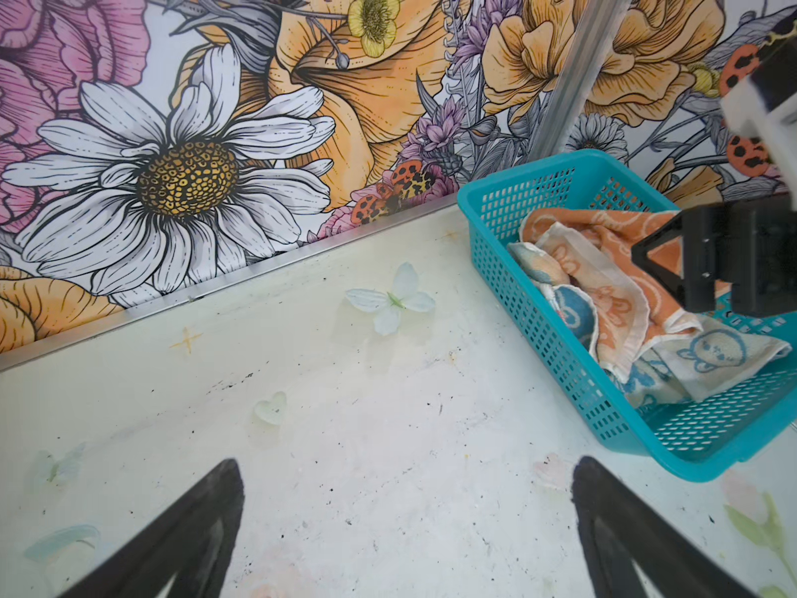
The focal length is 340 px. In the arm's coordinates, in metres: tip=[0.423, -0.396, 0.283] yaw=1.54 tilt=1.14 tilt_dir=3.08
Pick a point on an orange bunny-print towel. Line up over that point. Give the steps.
Orange bunny-print towel: at (611, 243)
Going straight down, the gripper lands at: (383, 547)
Offset right in the image ≈ 0.268 m
Offset up in the image ≈ 0.279 m
Image right, in the arm's axes = (cos(yaw), sin(yaw)) = (cos(1.54), sin(1.54)) = (0.031, 1.000)
Image up, in the arm's axes = (-sin(yaw), cos(yaw)) = (-1.000, 0.031)
Move = offset right · image right + offset up · image up = 0.268 · (0.031, 1.000) + 0.279 · (-1.000, 0.031) = (-0.271, 0.277) m
New position = tip + move = (0.423, -0.396) + (-0.271, 0.277) = (0.152, -0.119) m
Length of the move = √((-0.271)² + 0.277²) = 0.388 m
Already lined up (within 0.02 m)? 0.388 ≥ 0.02, so no
